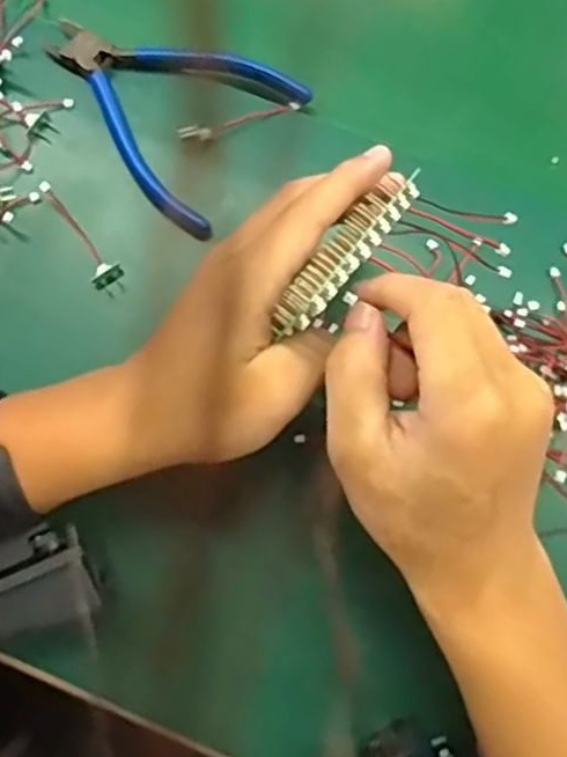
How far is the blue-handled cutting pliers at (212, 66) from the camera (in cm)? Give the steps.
Edge pixels: (47, 51), (311, 99)
Actual size parallel to the image plane ≈ 14.2 cm
Apparent size = √((311 − 47)² + (99 − 51)²) = 268 px
Focal length ≈ 750 px
Depth = focal length × actual size ÷ apparent size = 750 × 14.2 ÷ 268 = 39.7 cm
